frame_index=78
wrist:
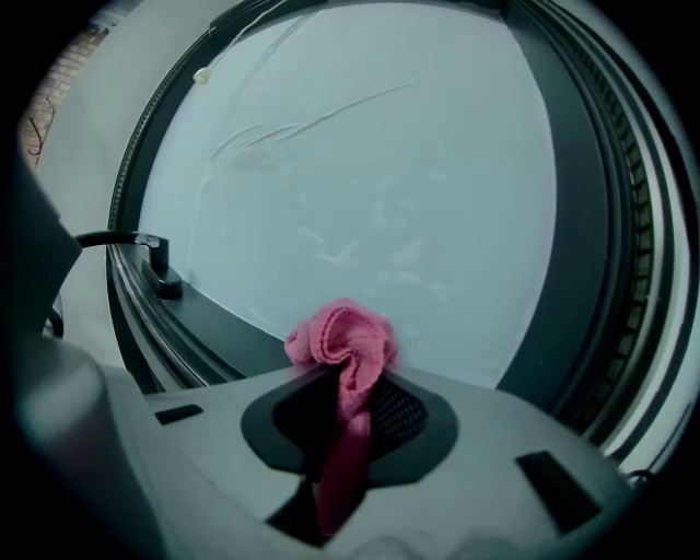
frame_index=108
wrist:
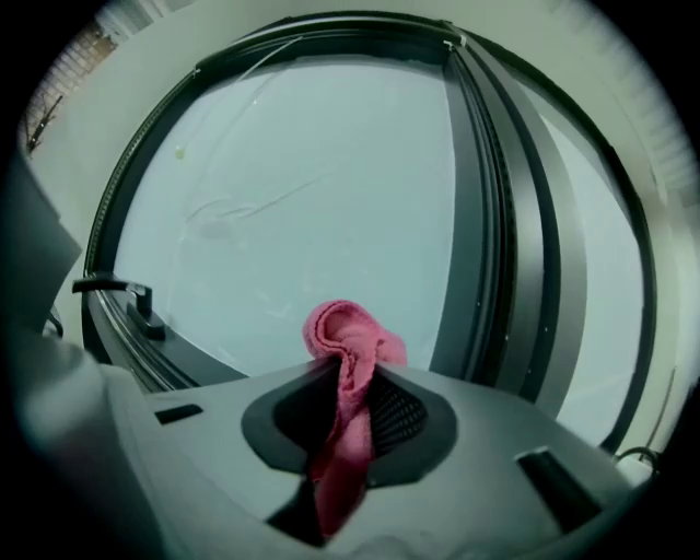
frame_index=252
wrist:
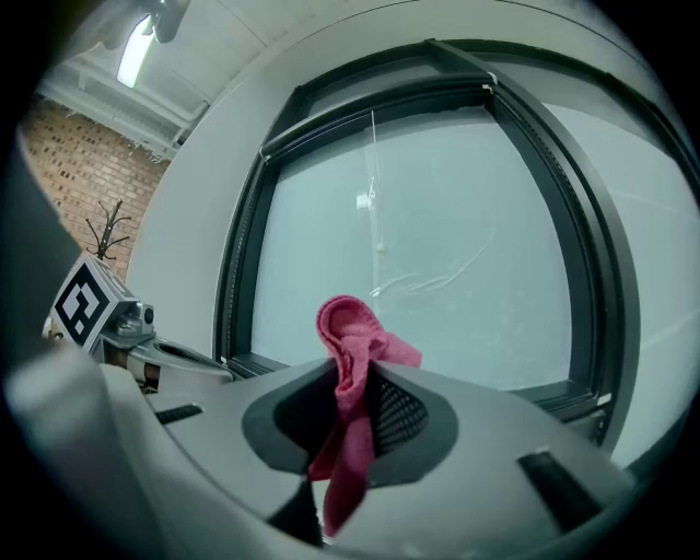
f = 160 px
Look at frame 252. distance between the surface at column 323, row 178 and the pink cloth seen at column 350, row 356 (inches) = 20.1
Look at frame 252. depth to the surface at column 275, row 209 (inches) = 21.0
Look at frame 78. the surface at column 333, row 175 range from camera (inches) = 4.6
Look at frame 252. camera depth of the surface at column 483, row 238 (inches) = 9.8
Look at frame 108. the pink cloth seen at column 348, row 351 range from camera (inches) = 3.7
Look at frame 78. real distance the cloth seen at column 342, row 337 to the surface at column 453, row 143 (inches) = 6.4
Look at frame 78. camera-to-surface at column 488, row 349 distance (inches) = 4.0
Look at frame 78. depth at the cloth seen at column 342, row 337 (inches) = 4.0
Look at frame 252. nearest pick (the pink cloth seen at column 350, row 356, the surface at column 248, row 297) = pink cloth seen at column 350, row 356
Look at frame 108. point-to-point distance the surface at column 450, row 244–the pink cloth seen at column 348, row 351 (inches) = 5.9
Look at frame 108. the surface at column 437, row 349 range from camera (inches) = 5.8
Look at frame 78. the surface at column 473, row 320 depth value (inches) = 4.0
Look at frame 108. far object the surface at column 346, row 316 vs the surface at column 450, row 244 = surface at column 450, row 244
